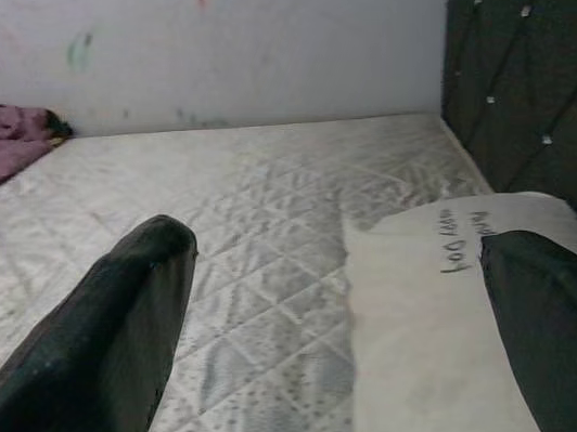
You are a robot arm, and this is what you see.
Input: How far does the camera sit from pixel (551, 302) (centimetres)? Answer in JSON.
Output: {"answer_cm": 8}
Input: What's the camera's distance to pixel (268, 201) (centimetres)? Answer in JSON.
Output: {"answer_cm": 101}
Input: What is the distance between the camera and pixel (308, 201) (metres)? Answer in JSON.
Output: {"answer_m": 0.99}
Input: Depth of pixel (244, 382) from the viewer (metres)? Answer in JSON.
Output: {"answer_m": 0.58}
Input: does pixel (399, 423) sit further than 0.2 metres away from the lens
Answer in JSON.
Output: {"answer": true}
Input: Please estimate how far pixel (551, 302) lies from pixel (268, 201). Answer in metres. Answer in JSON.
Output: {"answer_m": 0.94}
